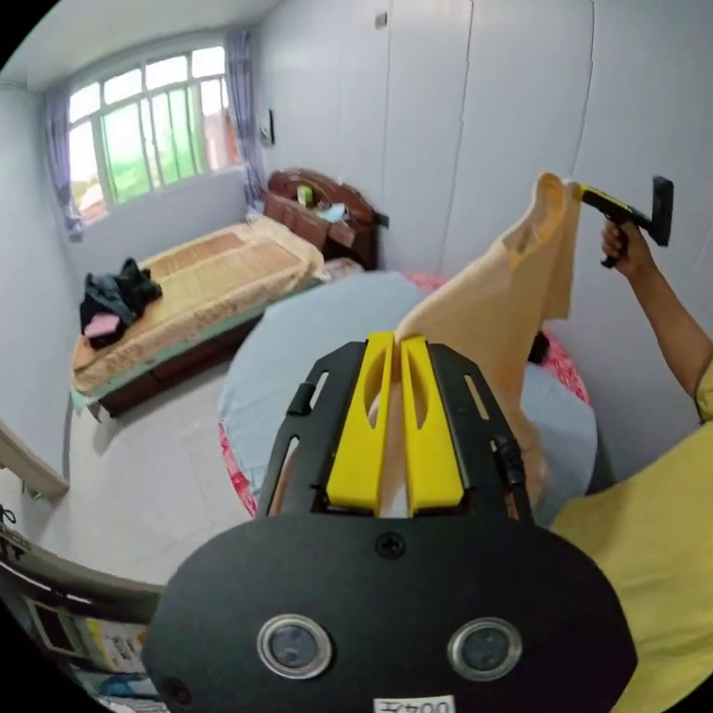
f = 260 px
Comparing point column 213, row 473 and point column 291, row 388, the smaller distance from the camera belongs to point column 291, row 388.
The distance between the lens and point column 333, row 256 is 241 centimetres.
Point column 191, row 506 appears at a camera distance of 155 centimetres.
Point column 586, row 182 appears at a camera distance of 73 centimetres.
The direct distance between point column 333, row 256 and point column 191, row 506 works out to 239 centimetres.
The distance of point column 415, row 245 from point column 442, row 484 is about 204 centimetres.
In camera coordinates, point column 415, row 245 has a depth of 186 centimetres.
